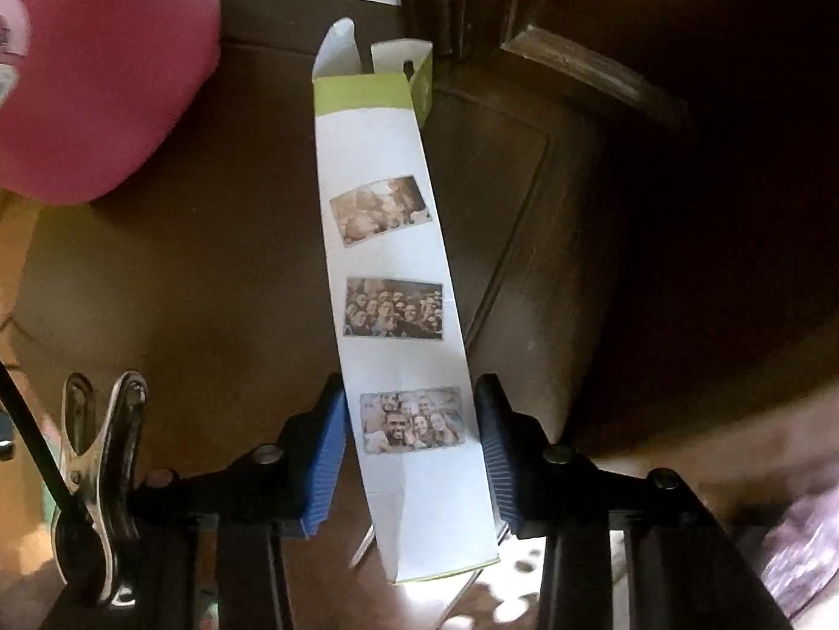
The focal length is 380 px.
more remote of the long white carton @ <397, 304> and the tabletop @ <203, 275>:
tabletop
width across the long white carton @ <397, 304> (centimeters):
4
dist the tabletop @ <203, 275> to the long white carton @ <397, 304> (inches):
5
